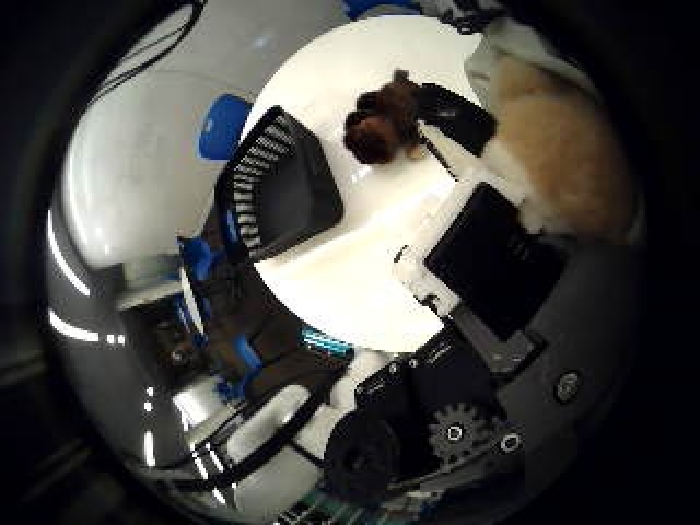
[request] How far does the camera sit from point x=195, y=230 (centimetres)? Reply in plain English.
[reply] The estimated depth of point x=195, y=230 from the camera is 296.7 cm.
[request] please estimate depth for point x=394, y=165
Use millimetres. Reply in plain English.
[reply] Point x=394, y=165 sits 294 mm from the camera.
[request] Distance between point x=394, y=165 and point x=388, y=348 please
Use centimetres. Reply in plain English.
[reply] Point x=394, y=165 and point x=388, y=348 sit about 41.6 cm from each other.
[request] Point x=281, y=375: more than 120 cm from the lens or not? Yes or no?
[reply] yes
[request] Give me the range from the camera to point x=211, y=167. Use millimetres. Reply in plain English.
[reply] Point x=211, y=167 lies at roughly 1891 mm from the camera.
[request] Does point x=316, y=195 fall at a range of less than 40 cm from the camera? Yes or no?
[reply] yes
